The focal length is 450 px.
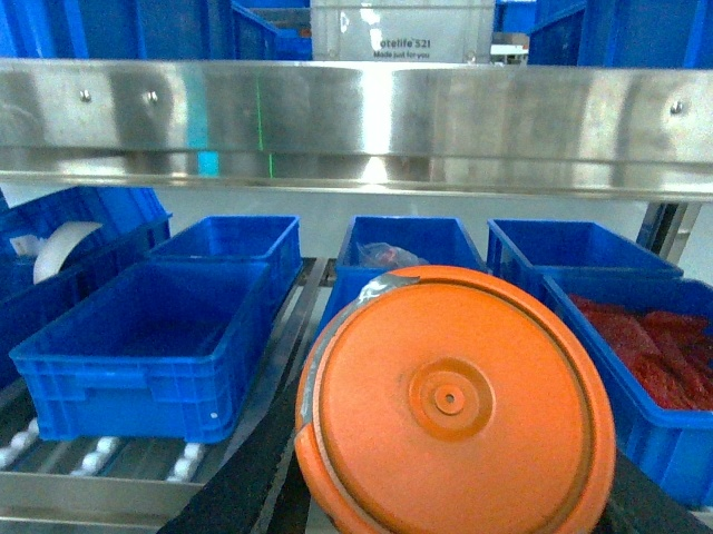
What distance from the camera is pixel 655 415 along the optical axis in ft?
1.858

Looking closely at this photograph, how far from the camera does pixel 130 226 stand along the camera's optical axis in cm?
126.5

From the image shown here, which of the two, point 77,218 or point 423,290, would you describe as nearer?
point 423,290

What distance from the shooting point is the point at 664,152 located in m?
0.347

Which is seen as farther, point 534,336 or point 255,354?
point 255,354

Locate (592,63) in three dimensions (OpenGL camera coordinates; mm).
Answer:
(343, 323, -669)

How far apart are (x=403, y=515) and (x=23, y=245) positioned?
4.276ft

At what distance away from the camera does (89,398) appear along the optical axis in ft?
2.267

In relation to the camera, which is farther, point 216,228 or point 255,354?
point 216,228

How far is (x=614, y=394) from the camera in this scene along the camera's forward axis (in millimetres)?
656

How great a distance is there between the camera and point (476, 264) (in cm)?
103.8

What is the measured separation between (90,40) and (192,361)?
1.363ft

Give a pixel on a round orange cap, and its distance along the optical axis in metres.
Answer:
(455, 406), 0.066 metres

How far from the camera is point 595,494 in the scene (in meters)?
0.062

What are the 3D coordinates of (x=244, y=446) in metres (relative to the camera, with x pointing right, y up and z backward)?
(-0.018, -0.026, -0.068)

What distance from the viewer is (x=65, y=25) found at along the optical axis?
380 mm

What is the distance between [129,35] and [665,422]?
0.769 metres

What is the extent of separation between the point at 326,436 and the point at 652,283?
111.6cm
